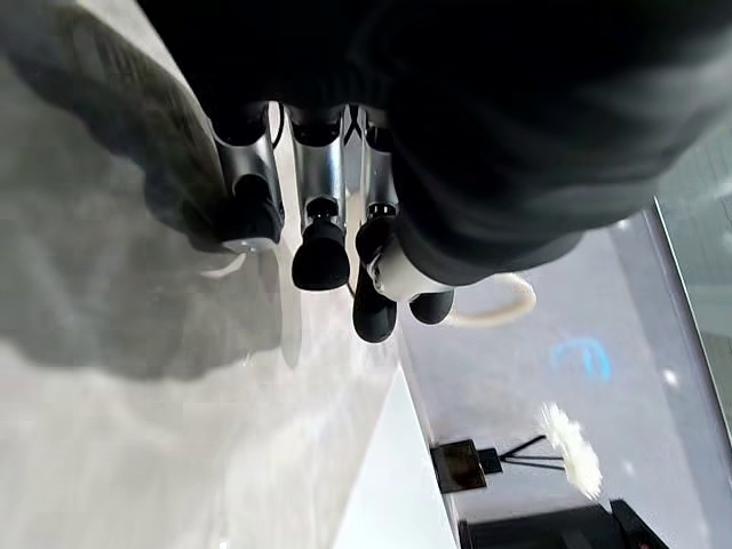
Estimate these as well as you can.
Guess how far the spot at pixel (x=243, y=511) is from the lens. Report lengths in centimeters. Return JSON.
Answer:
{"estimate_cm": 9.8}
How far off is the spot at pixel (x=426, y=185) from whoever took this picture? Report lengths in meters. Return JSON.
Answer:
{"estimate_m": 0.063}
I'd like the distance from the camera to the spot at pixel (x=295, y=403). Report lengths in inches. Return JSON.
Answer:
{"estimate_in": 5.4}
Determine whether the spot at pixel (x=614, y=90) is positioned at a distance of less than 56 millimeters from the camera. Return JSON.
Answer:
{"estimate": true}
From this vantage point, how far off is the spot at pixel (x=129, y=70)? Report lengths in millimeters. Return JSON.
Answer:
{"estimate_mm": 93}
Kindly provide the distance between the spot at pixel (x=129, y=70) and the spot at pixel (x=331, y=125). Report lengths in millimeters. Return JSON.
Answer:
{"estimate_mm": 57}
